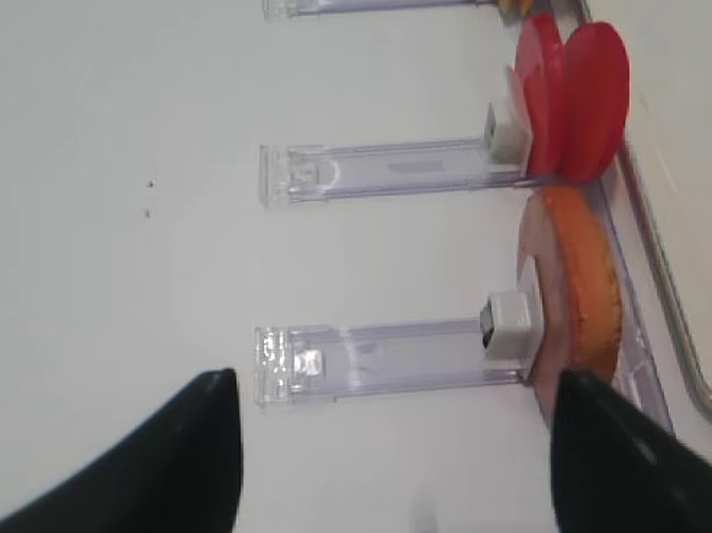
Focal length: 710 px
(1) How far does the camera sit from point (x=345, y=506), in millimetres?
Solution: 314
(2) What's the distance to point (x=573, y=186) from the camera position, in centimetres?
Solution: 38.5
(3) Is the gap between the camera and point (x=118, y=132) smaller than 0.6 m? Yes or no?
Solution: yes
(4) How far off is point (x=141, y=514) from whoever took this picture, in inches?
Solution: 3.2
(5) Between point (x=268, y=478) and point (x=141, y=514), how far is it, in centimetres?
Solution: 25.0
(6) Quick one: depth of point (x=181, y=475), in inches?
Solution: 3.7
